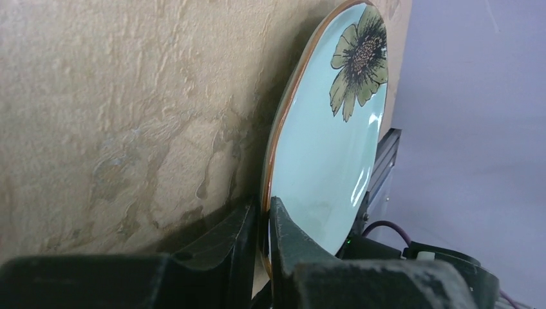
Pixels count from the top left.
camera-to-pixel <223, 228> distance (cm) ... 9.7
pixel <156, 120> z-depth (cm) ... 9.3
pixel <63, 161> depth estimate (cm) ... 7.2
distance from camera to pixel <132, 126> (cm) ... 8.6
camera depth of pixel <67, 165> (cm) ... 7.3
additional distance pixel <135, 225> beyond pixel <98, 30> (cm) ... 2.4
